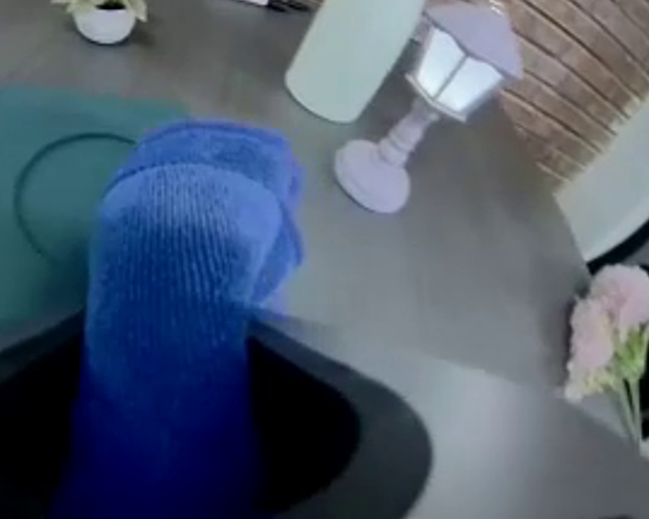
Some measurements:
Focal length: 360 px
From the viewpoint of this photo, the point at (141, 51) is 291 millimeters away.
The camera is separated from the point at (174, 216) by 89 millimeters.
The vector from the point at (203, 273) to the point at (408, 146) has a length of 272 millimeters.
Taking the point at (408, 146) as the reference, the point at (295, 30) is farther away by 151 millimeters.
